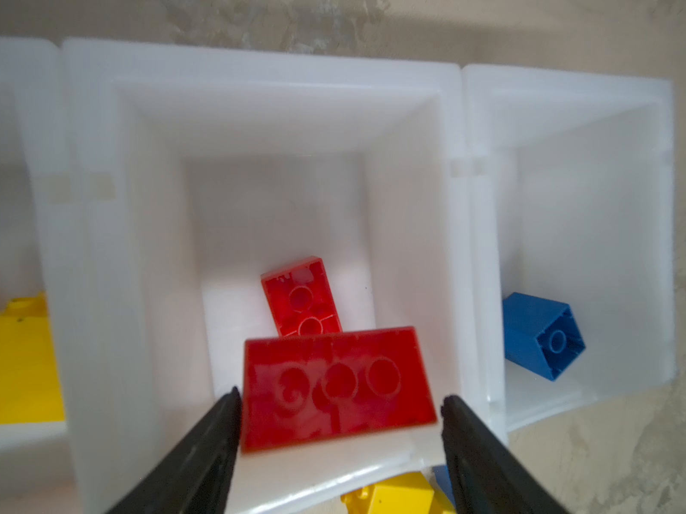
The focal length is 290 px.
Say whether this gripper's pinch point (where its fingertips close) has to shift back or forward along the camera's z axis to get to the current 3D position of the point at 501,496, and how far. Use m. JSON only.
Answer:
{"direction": "back", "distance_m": 0.034}

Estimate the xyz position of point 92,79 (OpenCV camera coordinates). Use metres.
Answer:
(-0.062, -0.042, 0.071)

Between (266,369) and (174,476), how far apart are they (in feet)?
0.10

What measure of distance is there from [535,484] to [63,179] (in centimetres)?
12.8

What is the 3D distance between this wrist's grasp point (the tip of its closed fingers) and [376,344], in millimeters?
23

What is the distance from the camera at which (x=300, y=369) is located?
92 mm

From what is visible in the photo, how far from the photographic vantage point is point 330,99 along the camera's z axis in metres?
0.10

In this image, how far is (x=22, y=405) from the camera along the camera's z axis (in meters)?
0.11

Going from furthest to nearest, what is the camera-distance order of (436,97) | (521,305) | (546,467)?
(546,467) > (521,305) > (436,97)

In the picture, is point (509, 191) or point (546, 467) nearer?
point (509, 191)

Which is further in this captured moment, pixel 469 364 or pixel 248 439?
pixel 469 364

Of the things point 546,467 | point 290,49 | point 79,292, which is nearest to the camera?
point 79,292

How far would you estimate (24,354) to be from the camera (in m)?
0.11

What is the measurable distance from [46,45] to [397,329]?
120 mm

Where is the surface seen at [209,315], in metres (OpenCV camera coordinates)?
(-0.069, 0.028, 0.149)

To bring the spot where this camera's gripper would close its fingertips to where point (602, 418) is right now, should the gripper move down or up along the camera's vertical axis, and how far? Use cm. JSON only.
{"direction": "down", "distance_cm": 7.8}

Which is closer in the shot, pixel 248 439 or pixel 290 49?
pixel 248 439

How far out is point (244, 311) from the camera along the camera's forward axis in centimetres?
15.4

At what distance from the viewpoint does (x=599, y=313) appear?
179 mm

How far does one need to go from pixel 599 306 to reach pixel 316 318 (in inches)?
6.96

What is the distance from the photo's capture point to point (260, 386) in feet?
0.29

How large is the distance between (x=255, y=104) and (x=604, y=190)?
200 mm

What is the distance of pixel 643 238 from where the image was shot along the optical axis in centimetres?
15.4

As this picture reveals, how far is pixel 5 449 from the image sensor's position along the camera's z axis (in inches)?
5.23

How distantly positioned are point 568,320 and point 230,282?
199 millimetres

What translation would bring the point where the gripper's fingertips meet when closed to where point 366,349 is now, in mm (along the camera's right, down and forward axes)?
(7, -19, 1)

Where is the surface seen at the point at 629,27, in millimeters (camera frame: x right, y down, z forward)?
(230, -173, 224)
